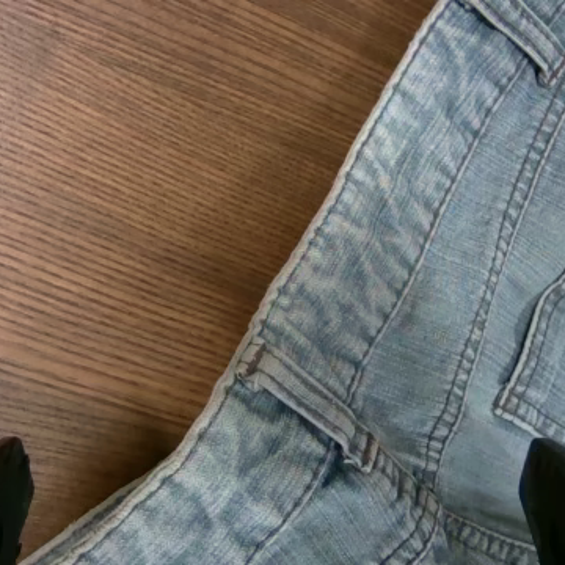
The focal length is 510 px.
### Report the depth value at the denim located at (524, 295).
21 cm

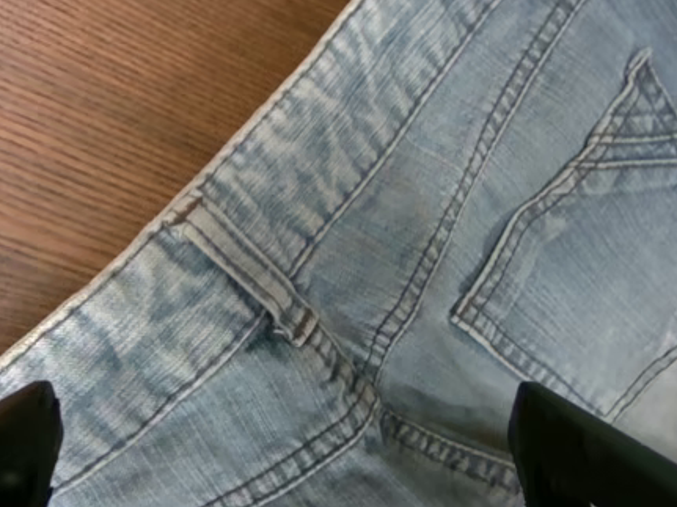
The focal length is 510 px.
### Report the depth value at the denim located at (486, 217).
20 cm

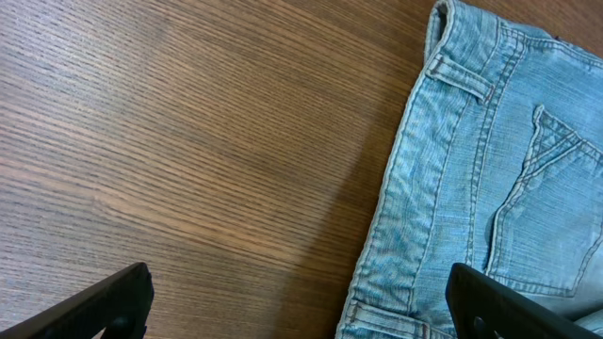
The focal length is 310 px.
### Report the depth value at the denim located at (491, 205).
21 cm

